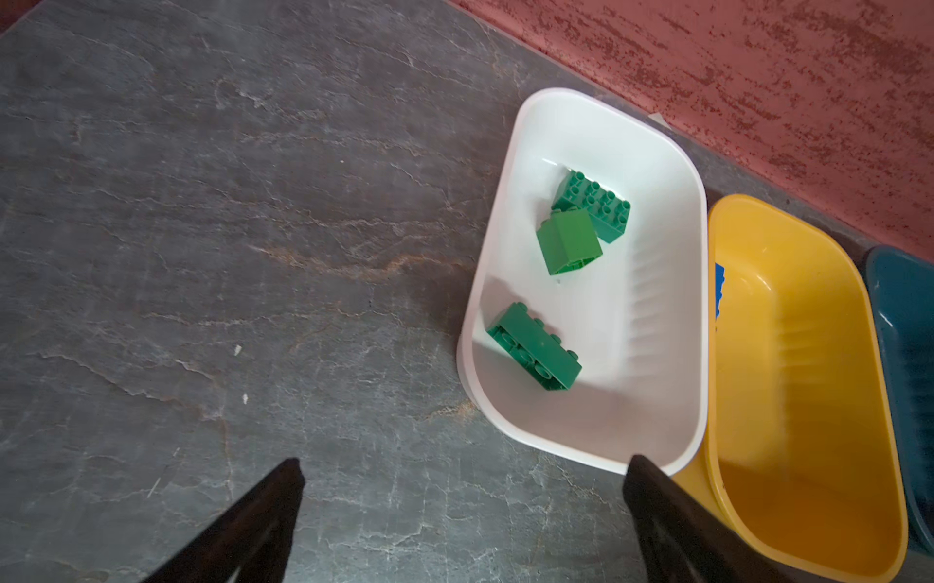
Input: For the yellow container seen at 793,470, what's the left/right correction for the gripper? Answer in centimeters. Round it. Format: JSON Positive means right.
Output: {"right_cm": 28}
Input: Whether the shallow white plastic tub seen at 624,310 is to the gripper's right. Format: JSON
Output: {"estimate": true}
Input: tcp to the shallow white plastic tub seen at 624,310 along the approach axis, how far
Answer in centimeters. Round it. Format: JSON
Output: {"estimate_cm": 18}
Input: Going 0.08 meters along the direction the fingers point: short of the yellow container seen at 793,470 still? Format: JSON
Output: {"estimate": true}
